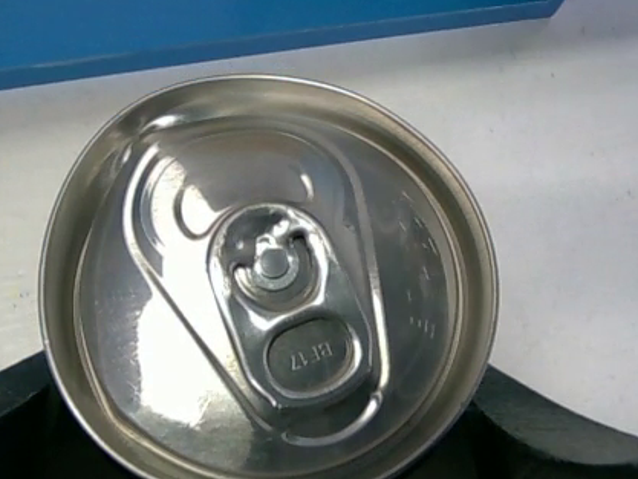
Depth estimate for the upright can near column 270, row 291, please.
8.4 cm from the camera.
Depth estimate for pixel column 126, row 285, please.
8.7 cm from the camera.
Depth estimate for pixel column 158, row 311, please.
8.5 cm from the camera.
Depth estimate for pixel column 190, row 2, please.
26.2 cm from the camera.
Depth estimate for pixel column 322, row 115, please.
10.0 cm from the camera.
